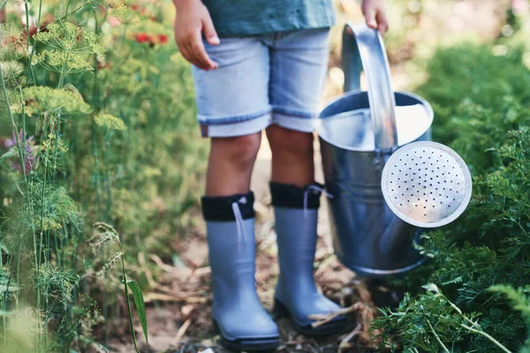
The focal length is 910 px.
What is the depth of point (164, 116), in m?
1.703
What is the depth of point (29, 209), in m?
1.098
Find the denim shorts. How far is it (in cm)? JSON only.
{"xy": [261, 83], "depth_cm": 136.2}
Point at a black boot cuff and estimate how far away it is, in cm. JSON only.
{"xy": [295, 195], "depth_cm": 144.8}
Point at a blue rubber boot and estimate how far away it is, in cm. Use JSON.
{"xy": [300, 259], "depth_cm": 146.3}
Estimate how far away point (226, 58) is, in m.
1.321
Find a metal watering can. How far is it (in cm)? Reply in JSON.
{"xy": [367, 157], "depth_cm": 130.0}
